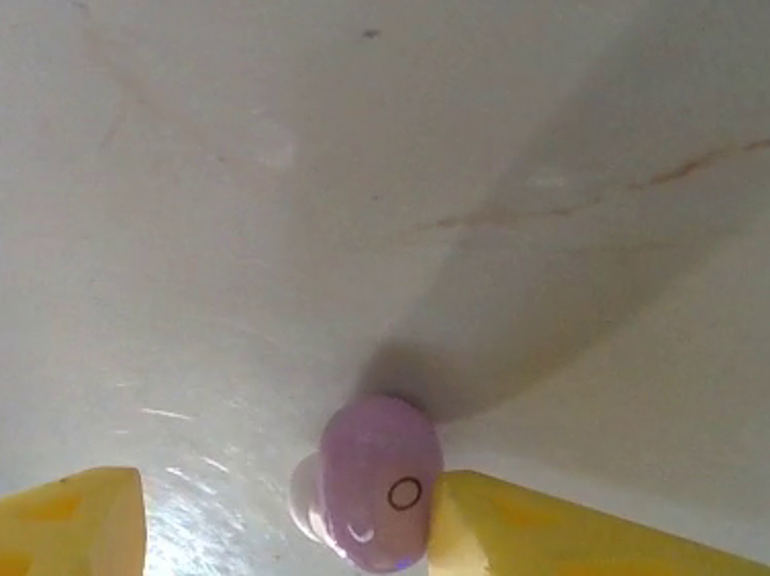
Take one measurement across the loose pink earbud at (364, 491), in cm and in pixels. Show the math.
Real size ≈ 2.0 cm
Edge pixels: (351, 560), (384, 396)
Apparent size = √((384 − 351)² + (560 − 396)²) = 167 px
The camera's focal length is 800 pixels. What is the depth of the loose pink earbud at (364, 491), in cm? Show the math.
Distance = focal length × real size ÷ apparent size = 800 × 2.0 ÷ 167 = 9.6 cm
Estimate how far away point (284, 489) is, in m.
0.12
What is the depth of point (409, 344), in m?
0.09
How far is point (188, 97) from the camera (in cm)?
8.8
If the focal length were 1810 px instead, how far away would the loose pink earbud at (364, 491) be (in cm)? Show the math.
Distance = focal length × real size ÷ apparent size = 1810 × 2.0 ÷ 167 = 21.7 cm
